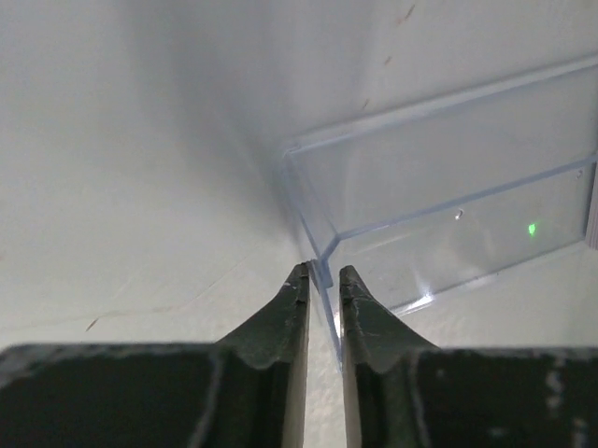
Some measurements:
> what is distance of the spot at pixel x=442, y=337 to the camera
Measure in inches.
Approximately 7.9 inches
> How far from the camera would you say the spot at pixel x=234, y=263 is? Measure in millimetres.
Approximately 157 millimetres
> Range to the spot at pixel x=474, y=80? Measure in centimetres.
Approximately 14.2 centimetres
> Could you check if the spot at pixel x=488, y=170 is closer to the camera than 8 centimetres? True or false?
False
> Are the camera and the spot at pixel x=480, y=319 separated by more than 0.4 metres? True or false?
False
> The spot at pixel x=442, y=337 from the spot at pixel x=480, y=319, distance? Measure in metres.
Approximately 0.022 metres
